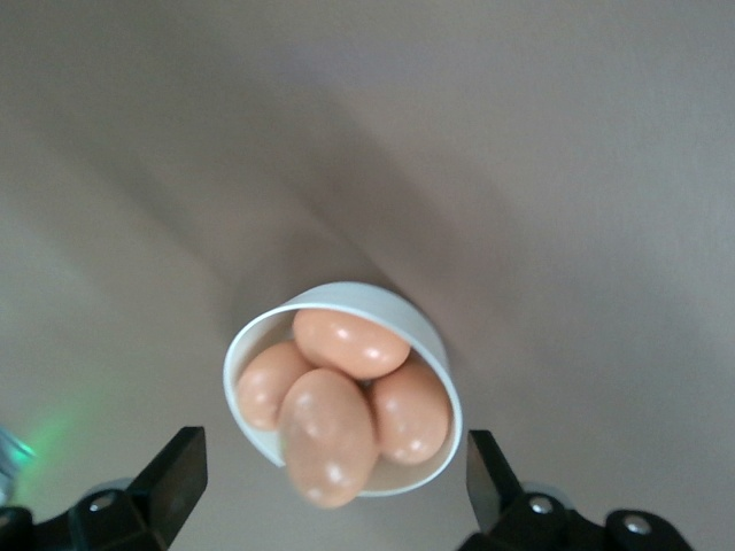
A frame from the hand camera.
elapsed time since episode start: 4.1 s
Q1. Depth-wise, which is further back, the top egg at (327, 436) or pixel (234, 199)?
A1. pixel (234, 199)

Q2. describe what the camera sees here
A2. A white bowl holding four brown eggs sits on a plain grey surface, with black gripper fingers at the bottom edge and a green glow at the left.

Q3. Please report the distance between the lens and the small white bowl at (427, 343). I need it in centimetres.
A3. 20.6

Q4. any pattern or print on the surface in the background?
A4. No, it's a plain greyish surface with just soft shadows across it.

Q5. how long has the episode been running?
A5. 4.1 s

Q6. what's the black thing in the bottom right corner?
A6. Part of the gripper

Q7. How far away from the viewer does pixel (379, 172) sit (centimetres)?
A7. 20.6

